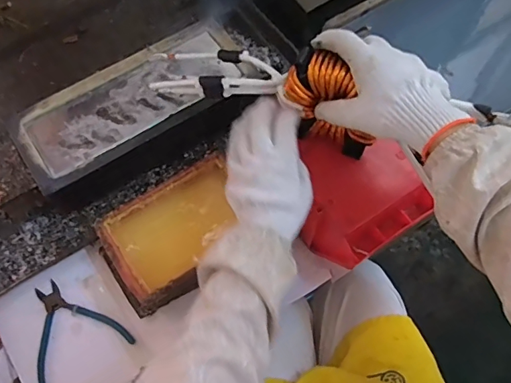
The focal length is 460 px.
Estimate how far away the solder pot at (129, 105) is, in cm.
68.6
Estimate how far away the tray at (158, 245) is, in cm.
62.0
